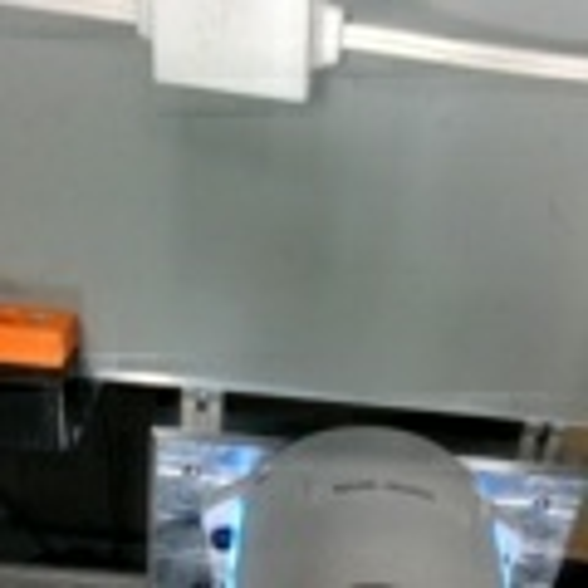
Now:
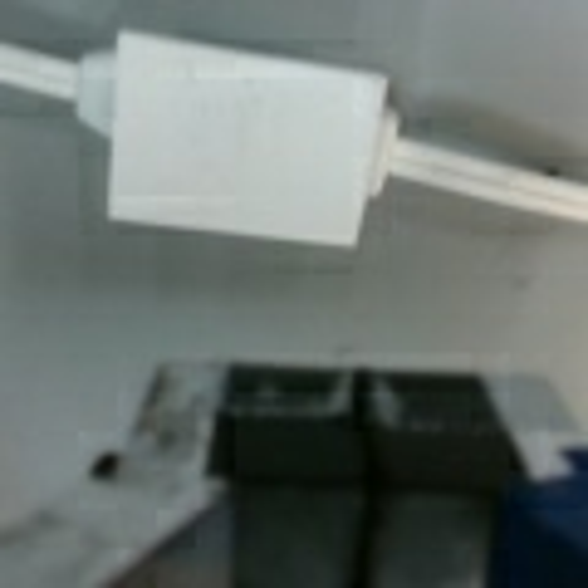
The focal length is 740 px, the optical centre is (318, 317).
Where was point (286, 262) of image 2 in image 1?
[278, 126]
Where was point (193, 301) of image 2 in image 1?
[217, 164]
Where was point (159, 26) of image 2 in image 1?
out of view
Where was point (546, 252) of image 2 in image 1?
[454, 97]
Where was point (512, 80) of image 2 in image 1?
out of view
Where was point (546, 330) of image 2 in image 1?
[464, 157]
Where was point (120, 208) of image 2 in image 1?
[165, 82]
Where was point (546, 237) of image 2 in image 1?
[453, 86]
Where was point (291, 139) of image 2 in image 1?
[268, 19]
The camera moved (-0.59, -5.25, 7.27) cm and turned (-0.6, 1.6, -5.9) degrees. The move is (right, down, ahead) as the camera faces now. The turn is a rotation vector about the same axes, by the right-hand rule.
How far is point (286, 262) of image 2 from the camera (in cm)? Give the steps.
Same point in image 1: (278, 126)
Lens distortion: small
Corrected for the turn = (278, 126) rotated by (0.6, -1.6, 5.9) degrees = (277, 113)
Shift in y = 113 - 262 = -149 px
Pixels from centre = 113 - 317 = -204 px
Depth = (focal length · move down - pixels from centre · move ahead) / shift = (740 · (-5.25) - (-204) · 7.27) / (-149) = (-3885 - (-1483.08)) / (-149) = -2401.92 / (-149) = 16.1 cm
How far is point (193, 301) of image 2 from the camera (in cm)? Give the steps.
Same point in image 1: (217, 164)
Lens distortion: small
Corrected for the turn = (217, 164) rotated by (0.6, -1.6, 5.9) degrees = (212, 145)
Shift in y = 145 - 301 = -156 px
Pixels from centre = 145 - 317 = -172 px
Depth = (focal length · move down - pixels from centre · move ahead) / shift = (740 · (-5.25) - (-172) · 7.27) / (-156) = (-3885 - (-1250.44)) / (-156) = -2634.56 / (-156) = 16.9 cm
